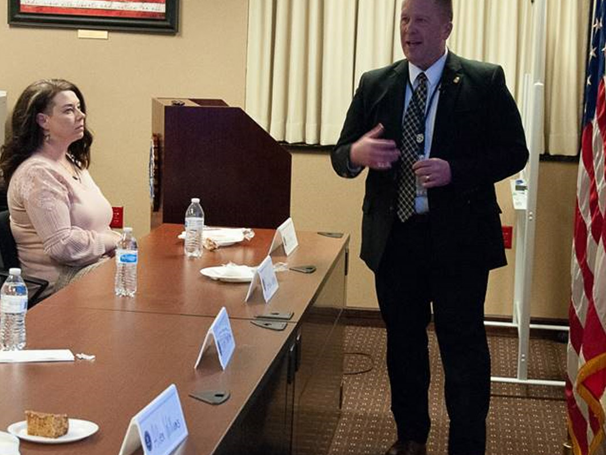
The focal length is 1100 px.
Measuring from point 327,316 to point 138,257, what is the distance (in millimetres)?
693

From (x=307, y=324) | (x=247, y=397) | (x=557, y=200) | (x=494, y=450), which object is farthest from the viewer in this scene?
(x=557, y=200)

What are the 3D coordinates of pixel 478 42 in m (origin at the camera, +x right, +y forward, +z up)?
(0.92, 5.77, 0.97)

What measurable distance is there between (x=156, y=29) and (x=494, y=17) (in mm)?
1820

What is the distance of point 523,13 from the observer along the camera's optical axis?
18.8 ft

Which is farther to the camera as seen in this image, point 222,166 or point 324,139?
point 324,139

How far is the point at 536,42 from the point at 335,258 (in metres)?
1.46

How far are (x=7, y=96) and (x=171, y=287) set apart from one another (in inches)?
123

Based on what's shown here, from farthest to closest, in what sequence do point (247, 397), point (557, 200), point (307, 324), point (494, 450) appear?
point (557, 200)
point (494, 450)
point (307, 324)
point (247, 397)

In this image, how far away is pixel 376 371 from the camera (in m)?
5.28

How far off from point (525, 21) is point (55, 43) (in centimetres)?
256

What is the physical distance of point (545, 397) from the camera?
16.2 ft

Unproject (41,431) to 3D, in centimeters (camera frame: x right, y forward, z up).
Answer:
(-48, 201, -37)

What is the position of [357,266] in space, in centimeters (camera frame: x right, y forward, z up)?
(30, 615, -22)

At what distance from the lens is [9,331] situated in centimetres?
265

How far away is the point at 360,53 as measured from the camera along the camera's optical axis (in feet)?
19.3

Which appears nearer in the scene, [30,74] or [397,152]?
[397,152]

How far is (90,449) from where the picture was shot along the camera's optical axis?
6.52 ft

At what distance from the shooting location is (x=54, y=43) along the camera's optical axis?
240 inches

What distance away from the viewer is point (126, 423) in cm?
214

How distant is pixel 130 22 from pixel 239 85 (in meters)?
0.69

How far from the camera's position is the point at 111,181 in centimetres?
622

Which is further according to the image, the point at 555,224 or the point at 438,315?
the point at 555,224
